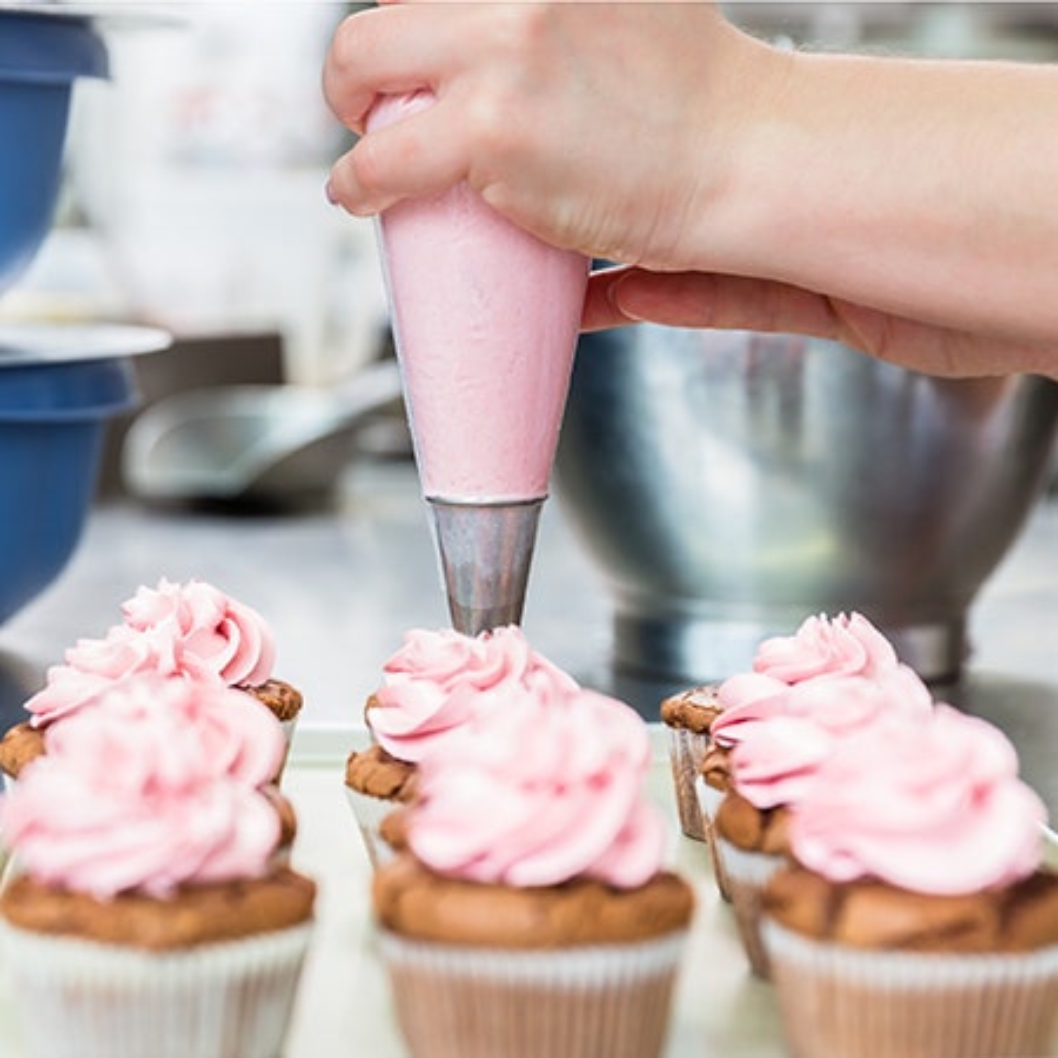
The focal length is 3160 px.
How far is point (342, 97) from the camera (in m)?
0.77
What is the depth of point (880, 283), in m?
0.78
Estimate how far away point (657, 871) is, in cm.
68.6
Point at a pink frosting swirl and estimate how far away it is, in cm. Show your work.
Position in the image: (541, 793)
Edge pixels: (414, 809), (643, 781)
Apparent size = √((643 − 414)² + (809 − 781)²) = 231 px
Physical size ≈ 5.0 cm
Distance from the camera = focal length × physical size / apparent size = 3160 × 5.0 / 231 = 68.4 cm
